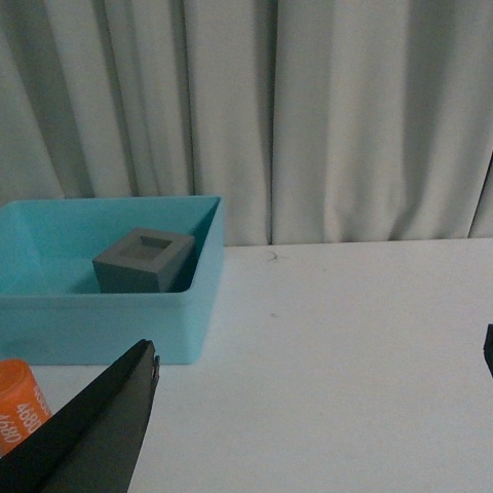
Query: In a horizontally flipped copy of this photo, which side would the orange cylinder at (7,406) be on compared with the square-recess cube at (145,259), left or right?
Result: right
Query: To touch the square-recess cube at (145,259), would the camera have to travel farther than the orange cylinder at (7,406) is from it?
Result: yes
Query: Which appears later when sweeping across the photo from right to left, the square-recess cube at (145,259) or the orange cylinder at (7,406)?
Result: the orange cylinder
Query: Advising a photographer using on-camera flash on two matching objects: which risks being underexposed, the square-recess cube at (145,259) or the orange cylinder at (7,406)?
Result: the square-recess cube
